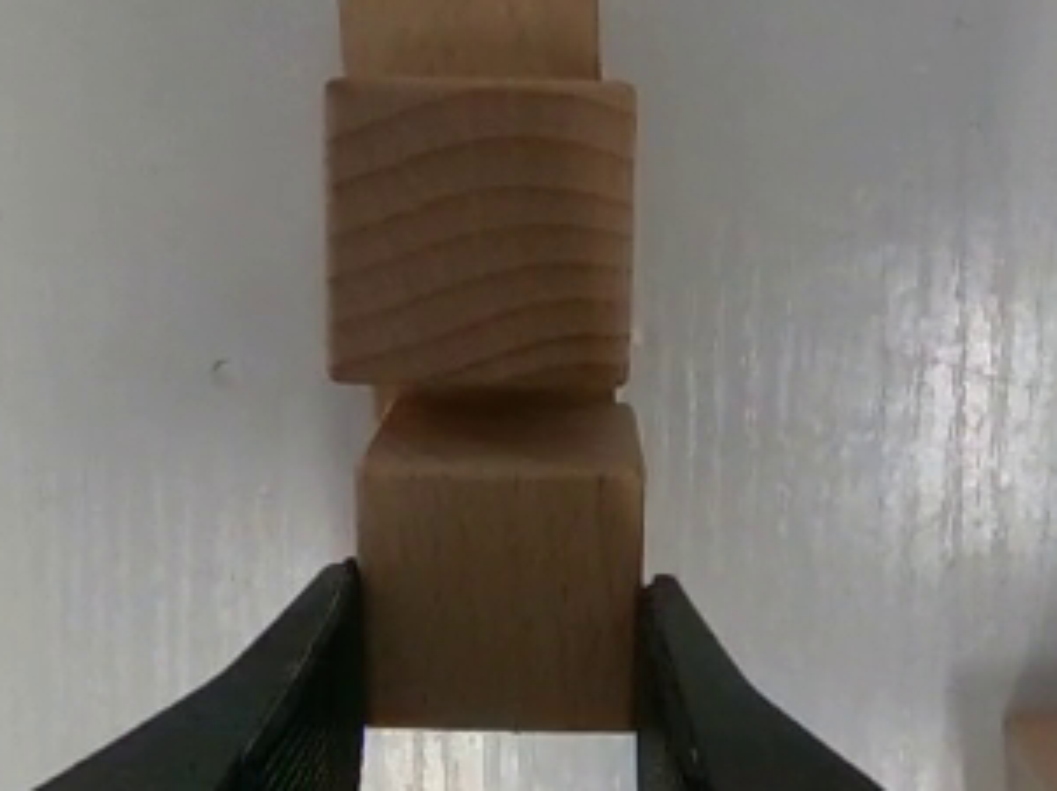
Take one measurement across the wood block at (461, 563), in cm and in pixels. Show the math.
Real size ≈ 2.9 cm
Edge pixels: (358, 563), (642, 563)
Size in pixels = 642 - 358 = 284 px
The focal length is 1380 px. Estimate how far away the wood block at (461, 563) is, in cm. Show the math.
Depth = focal length × real size / size in pixels = 1380 × 2.9 / 284 = 14.1 cm
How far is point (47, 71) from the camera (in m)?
0.172
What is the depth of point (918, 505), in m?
0.185
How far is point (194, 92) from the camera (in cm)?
17.3
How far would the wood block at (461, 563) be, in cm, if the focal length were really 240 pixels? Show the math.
Depth = focal length × real size / size in pixels = 240 × 2.9 / 284 = 2.5 cm
